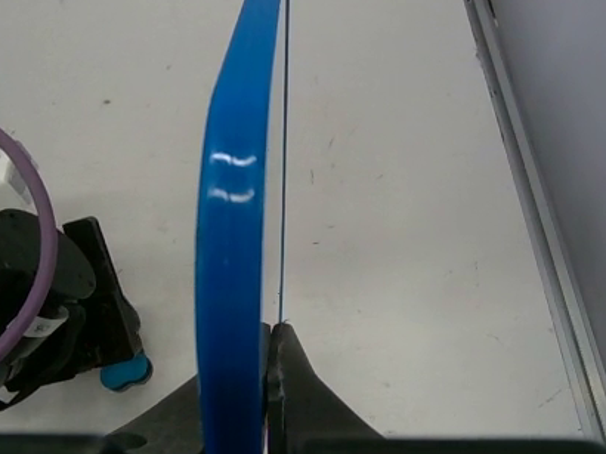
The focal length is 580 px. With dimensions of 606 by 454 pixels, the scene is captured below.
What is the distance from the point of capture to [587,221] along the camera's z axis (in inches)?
20.41

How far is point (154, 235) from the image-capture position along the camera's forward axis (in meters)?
0.53

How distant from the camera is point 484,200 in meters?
0.54

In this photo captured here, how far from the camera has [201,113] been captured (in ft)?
1.95

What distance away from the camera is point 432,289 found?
0.50m

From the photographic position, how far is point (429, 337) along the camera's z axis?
481mm

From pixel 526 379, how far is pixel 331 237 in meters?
0.20

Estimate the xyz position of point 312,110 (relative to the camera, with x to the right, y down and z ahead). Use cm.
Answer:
(0.9, -11.6, 59.3)

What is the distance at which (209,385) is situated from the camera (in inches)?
2.60

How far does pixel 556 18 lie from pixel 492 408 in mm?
365

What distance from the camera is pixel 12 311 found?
0.844 ft

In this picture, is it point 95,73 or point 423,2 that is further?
point 423,2

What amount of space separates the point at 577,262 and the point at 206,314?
54.1 centimetres

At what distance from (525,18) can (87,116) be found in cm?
46.3

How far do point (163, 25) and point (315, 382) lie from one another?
2.037ft

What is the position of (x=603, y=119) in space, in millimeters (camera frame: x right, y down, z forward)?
(250, -89, 492)

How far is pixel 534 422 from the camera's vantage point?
1.471 ft

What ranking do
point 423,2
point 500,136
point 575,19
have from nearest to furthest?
point 575,19
point 500,136
point 423,2

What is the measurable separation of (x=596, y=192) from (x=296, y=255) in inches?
10.43

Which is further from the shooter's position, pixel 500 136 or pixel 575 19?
pixel 500 136

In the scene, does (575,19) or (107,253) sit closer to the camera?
(107,253)

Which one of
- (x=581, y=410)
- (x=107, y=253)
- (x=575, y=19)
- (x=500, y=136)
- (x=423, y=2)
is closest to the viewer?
(x=107, y=253)

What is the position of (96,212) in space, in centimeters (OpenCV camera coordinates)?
(-19.4, -1.4, 54.1)
